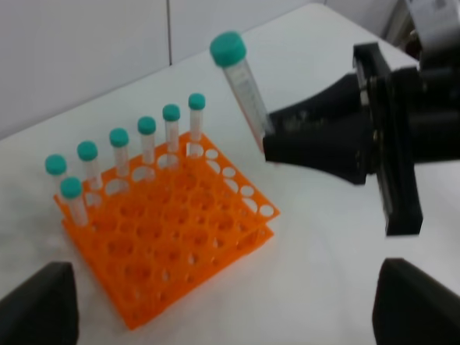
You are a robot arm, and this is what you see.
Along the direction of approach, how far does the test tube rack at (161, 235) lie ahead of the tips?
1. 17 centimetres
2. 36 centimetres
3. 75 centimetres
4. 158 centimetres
2
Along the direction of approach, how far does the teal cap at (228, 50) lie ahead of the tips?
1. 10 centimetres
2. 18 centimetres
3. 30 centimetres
2
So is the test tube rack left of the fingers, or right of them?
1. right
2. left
2
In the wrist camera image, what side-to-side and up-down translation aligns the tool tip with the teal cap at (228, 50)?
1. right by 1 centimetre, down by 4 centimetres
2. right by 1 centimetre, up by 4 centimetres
2
